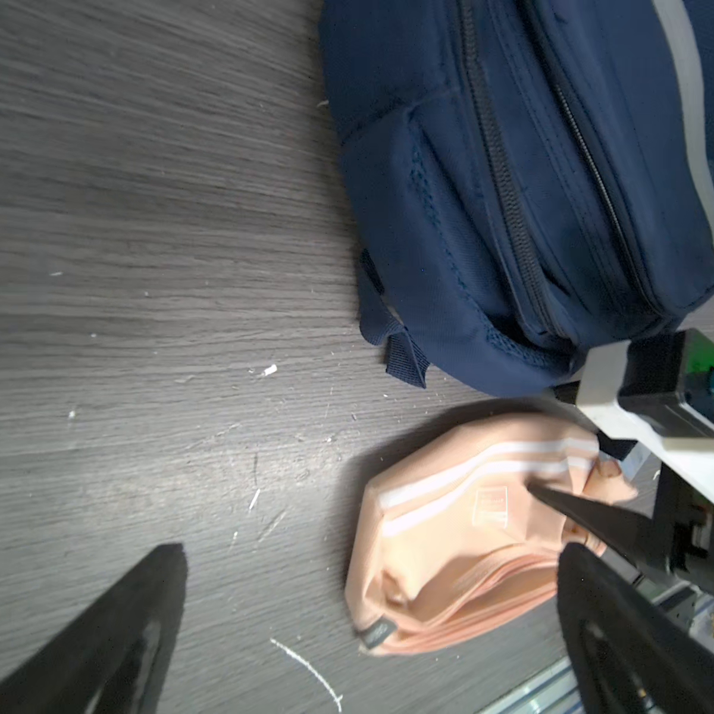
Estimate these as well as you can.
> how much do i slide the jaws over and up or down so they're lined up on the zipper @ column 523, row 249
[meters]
right by 0.060, up by 0.052
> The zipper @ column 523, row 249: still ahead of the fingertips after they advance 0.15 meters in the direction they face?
no
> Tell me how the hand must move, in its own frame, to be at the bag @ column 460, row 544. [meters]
right by 0.061, down by 0.119, forward by 0.100
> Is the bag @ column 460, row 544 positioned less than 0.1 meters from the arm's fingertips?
no
